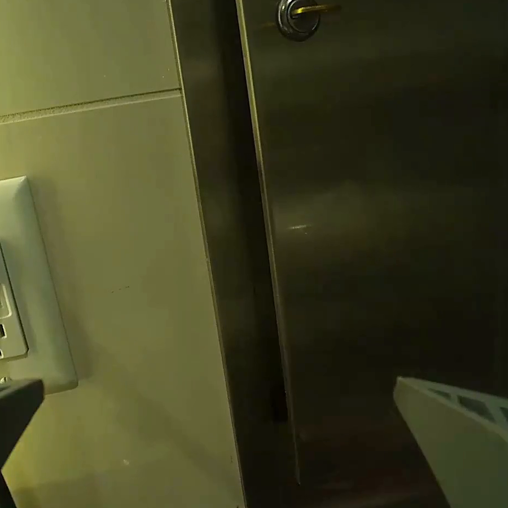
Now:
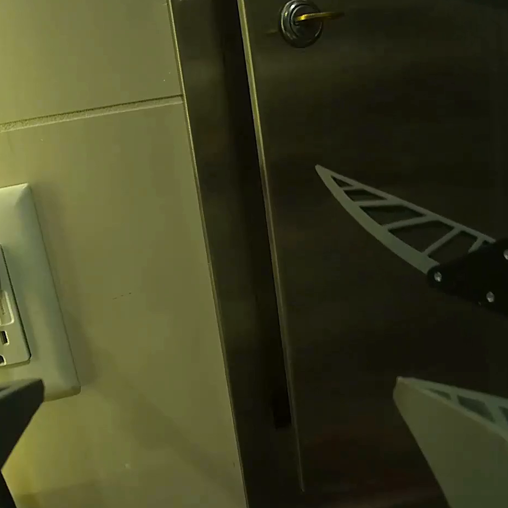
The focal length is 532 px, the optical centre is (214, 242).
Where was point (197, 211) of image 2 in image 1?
[195, 206]
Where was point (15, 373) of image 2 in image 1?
[12, 368]
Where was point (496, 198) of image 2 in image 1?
[495, 194]
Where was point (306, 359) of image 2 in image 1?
[304, 354]
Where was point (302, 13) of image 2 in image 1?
[298, 6]
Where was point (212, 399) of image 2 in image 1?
[209, 394]
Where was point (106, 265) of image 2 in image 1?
[104, 260]
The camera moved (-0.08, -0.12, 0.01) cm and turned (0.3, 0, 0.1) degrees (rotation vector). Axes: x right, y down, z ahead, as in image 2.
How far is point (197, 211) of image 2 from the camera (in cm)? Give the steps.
Match in image 1: (195, 206)
Lens distortion: small
Without the rotation = (195, 206) rotated by (-0.3, 0, -0.1) degrees = (195, 209)
Disparity in x = 195 - 197 = -2 px, too small to triangulate
Depth ≈ 29.0 cm
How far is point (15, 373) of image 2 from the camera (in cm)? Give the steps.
Match in image 1: (12, 368)
Lens distortion: small
Without the rotation = (12, 368) rotated by (-0.3, 0, -0.1) degrees = (12, 371)
Disparity in x = 12 - 15 = -3 px, too small to triangulate
Depth ≈ 28.4 cm
